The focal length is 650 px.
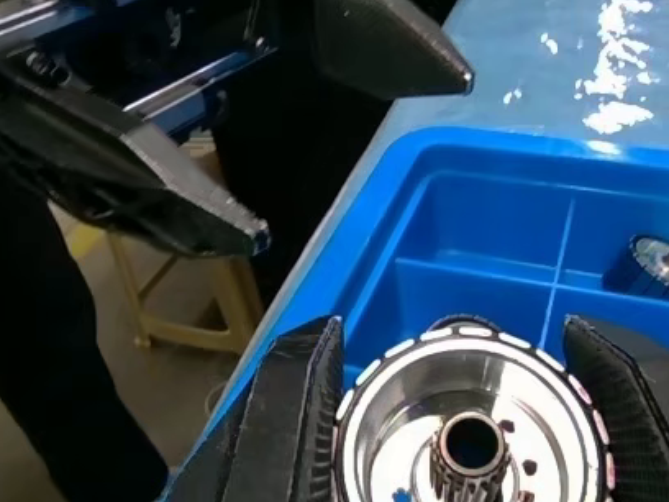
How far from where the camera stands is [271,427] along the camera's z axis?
7.2cm

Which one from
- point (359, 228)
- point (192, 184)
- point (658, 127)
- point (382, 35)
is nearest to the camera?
point (192, 184)

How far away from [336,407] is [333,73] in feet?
0.369

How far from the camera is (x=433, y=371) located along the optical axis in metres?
0.087

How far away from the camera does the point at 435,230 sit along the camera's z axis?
244 mm

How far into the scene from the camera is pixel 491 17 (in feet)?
1.652

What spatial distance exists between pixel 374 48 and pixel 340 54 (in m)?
0.011

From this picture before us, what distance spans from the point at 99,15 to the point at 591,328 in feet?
0.407

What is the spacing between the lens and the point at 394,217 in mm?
214

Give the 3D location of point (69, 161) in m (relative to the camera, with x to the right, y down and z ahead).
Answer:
(-0.054, -0.018, 0.135)

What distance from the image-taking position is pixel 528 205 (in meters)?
0.227

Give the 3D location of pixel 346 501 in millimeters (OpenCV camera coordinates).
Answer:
(1, 30, 77)

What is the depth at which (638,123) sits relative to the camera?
0.352m

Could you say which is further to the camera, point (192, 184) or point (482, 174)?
point (482, 174)

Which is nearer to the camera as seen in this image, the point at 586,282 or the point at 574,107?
the point at 586,282

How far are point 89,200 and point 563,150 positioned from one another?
15.2 cm

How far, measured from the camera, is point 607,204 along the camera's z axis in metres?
0.216

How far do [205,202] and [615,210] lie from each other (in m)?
0.152

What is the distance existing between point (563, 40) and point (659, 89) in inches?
3.82

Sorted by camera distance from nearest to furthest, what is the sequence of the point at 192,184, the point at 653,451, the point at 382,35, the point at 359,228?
the point at 653,451 < the point at 192,184 < the point at 382,35 < the point at 359,228

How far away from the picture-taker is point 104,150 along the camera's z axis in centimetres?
13.1

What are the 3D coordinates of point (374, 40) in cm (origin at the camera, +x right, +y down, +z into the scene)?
(1.0, -5.2, 16.0)

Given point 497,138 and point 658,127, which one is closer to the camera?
point 497,138
